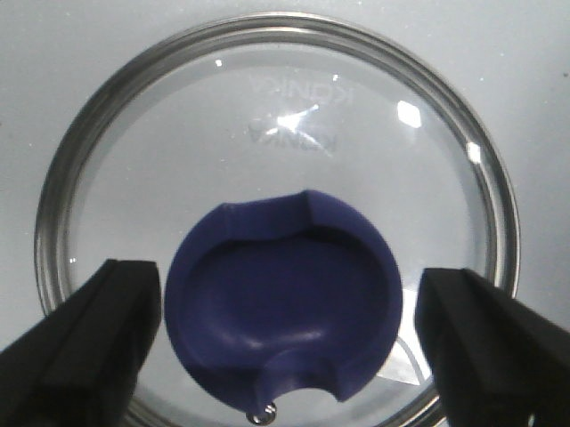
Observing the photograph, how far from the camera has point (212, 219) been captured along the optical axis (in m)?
0.11

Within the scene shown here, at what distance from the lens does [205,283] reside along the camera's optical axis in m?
0.11

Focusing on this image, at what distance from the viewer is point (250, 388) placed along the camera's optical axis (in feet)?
0.37

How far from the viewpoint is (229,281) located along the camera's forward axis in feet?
0.38

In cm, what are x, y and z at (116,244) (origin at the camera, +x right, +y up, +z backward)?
(-6.4, -1.9, -16.6)

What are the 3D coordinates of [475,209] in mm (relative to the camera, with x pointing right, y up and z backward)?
(72, -6, -166)

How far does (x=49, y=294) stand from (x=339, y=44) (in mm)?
143

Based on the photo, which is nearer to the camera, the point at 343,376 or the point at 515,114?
the point at 343,376

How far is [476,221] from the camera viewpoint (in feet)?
0.55

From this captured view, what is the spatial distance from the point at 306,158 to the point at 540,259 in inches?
3.84

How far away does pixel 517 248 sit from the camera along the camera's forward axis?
16.0cm

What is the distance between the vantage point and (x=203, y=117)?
16.2 cm

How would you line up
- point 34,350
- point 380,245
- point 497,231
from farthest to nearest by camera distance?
point 497,231, point 380,245, point 34,350

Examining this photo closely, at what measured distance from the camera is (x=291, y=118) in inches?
6.41

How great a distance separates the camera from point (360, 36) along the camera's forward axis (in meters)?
0.16

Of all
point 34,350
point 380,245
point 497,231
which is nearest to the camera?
point 34,350

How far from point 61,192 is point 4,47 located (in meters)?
0.06

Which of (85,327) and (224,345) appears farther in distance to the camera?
(224,345)

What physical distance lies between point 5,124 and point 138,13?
0.209 feet

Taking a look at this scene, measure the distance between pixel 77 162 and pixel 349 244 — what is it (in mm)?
107

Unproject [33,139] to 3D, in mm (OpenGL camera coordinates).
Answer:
(-93, 20, -162)

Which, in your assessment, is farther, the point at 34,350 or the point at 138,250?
the point at 138,250

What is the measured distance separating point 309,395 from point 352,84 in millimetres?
121
